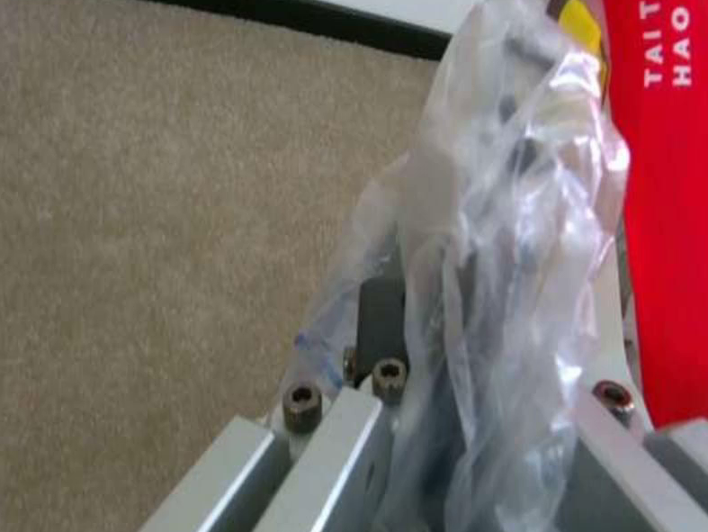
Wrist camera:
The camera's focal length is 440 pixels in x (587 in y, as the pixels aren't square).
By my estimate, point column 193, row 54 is 62.0 centimetres from the camera.
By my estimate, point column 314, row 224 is 57.6 centimetres from the camera.
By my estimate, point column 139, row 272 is 47.1 centimetres from the camera.
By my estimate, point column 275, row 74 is 66.3 centimetres from the camera.
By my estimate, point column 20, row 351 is 40.5 centimetres from the camera.
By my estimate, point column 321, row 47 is 72.5 centimetres from the camera.
